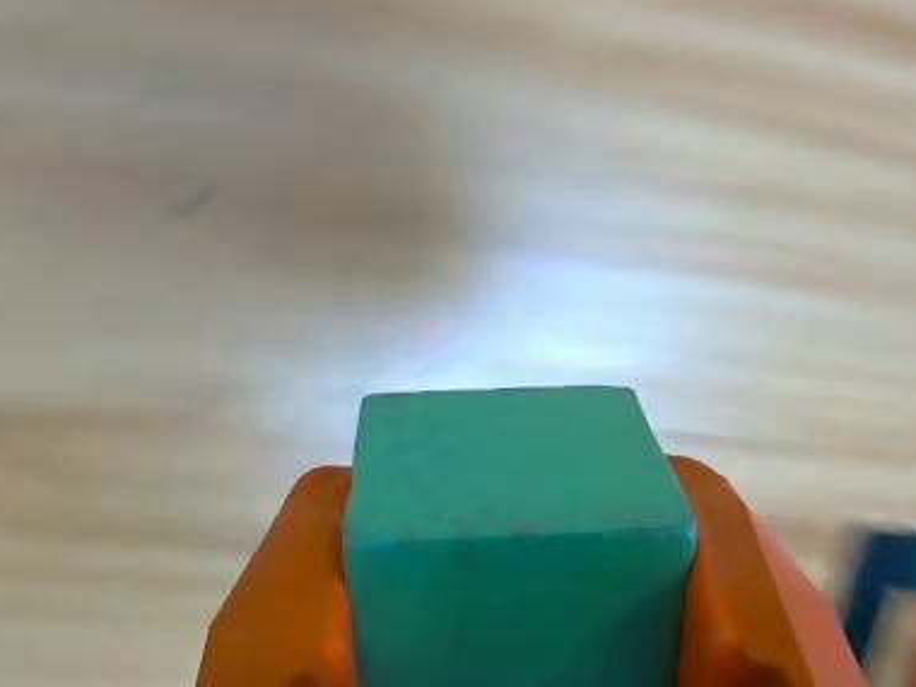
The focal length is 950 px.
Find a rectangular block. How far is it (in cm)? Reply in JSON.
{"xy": [521, 521], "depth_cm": 11.3}
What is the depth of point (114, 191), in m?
0.216
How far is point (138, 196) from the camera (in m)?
0.217
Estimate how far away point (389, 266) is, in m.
0.228
